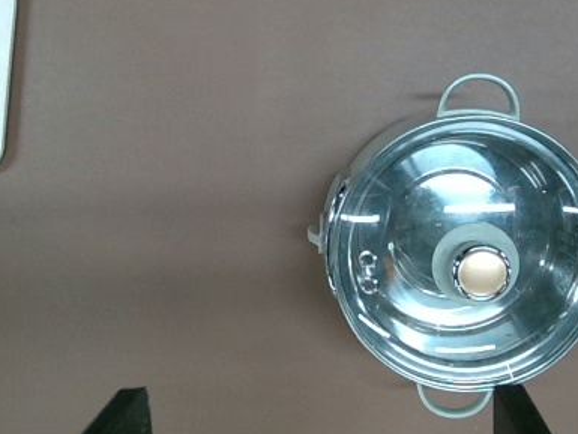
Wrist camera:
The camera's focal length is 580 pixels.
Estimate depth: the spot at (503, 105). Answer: Estimated at 58.4 centimetres.
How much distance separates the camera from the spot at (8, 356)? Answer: Roughly 70.1 centimetres from the viewpoint.
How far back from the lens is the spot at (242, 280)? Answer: I'd say 65.1 centimetres.
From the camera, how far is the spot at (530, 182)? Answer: About 52.3 centimetres from the camera.
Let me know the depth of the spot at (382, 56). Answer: That's 59.3 centimetres.
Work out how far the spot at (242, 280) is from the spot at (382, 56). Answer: It's about 28.4 centimetres.
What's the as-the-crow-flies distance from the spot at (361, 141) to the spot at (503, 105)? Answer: I'd say 15.5 centimetres.
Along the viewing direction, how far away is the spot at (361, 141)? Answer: It's roughly 61.0 centimetres from the lens.
